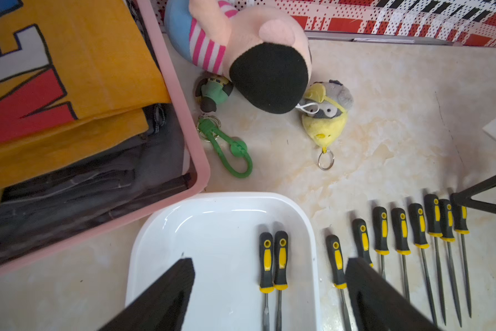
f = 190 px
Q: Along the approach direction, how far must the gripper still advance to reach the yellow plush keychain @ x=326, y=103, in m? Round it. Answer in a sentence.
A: The yellow plush keychain @ x=326, y=103 lies ahead of the gripper tips, along the gripper axis, by 0.18 m.
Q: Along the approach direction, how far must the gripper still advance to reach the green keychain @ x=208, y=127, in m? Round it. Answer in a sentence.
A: The green keychain @ x=208, y=127 lies ahead of the gripper tips, along the gripper axis, by 0.17 m.
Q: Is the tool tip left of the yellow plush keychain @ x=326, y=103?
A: yes
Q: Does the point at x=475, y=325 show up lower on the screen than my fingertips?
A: Yes.
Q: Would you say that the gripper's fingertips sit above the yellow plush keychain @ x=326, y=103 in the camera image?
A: No.
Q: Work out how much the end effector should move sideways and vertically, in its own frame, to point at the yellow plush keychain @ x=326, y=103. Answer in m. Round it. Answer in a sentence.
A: The in-plane displacement from the gripper axis to the yellow plush keychain @ x=326, y=103 amounts to 0.07 m to the right and 0.04 m up.
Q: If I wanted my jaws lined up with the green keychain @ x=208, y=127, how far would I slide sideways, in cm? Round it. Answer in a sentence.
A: Measured sideways from the fingers, the position of the green keychain @ x=208, y=127 is 8 cm to the left.
